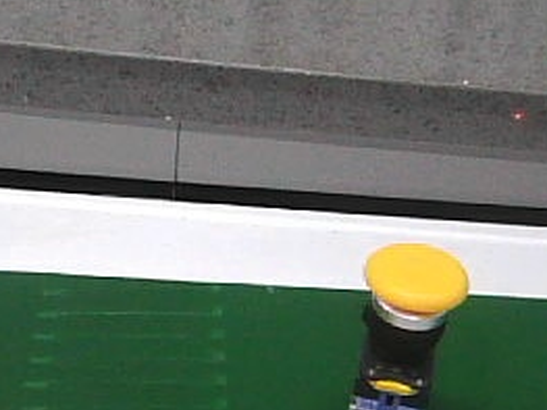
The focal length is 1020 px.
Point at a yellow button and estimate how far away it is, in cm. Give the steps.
Location: (423, 279)
Edges: (367, 279), (466, 279)
Size in pixels = 466 − 367 = 99 px
True size ≈ 3.4 cm
Depth = focal length × true size / size in pixels = 1020 × 3.4 / 99 = 35.0 cm
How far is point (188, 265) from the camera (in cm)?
59.6
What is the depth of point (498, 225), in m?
0.671
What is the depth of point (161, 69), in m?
0.590
